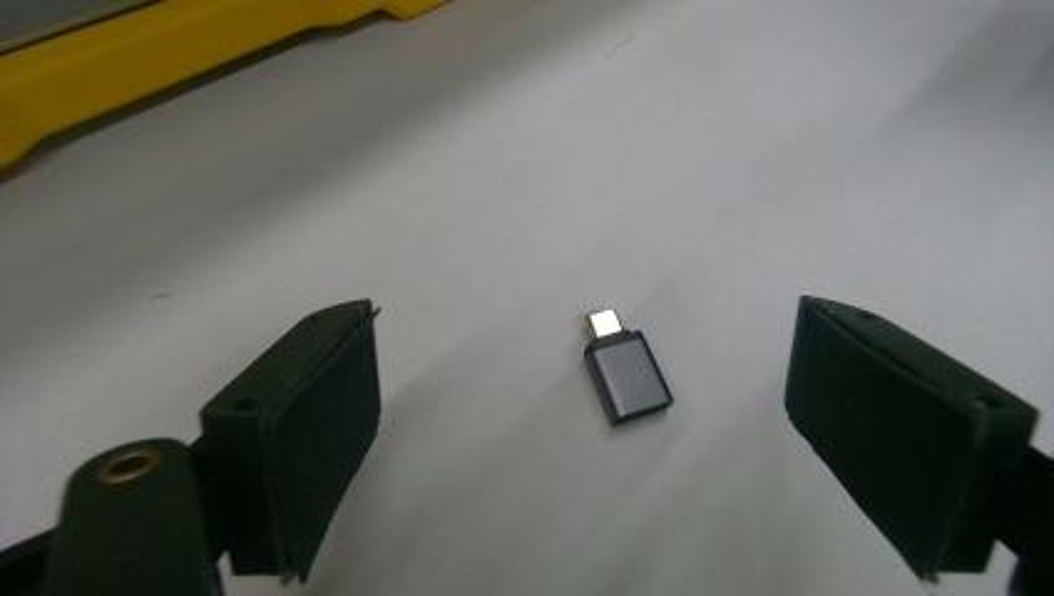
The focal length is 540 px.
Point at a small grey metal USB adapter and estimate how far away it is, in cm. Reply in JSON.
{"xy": [620, 361], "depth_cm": 12.2}
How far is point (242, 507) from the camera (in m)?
0.06
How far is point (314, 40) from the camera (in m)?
0.17
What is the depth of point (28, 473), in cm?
10.4
